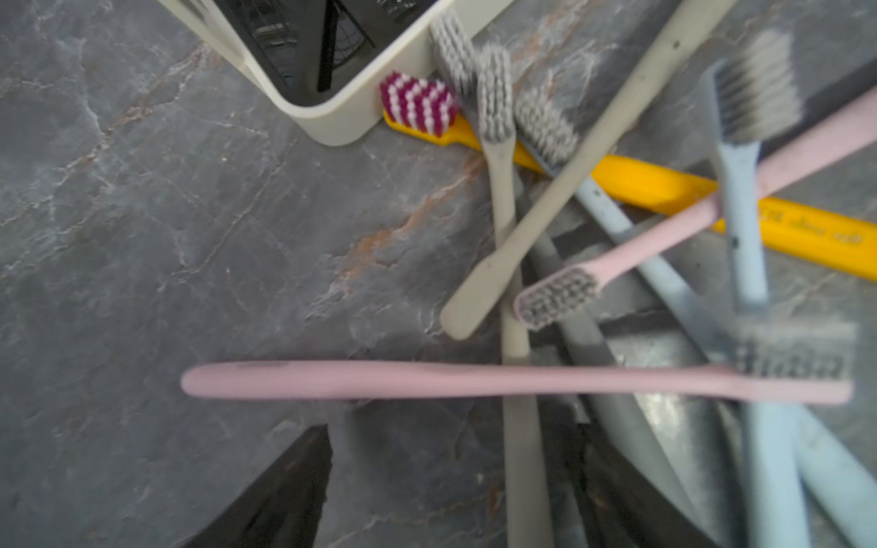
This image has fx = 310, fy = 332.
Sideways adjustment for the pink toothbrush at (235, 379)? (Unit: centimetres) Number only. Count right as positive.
-7.1

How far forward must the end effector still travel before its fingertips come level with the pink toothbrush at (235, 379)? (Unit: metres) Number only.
0.016

